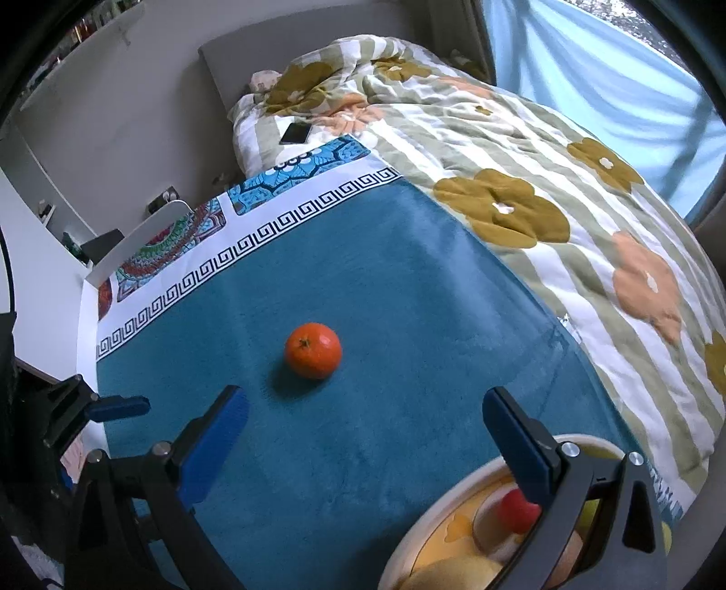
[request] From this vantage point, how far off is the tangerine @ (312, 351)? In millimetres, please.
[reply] 173 mm.
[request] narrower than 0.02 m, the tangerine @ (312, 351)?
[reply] no
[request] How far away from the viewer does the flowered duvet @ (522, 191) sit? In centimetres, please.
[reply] Somewhere near 50.1 cm.
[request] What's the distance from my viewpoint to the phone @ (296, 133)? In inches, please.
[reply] Its depth is about 28.2 in.
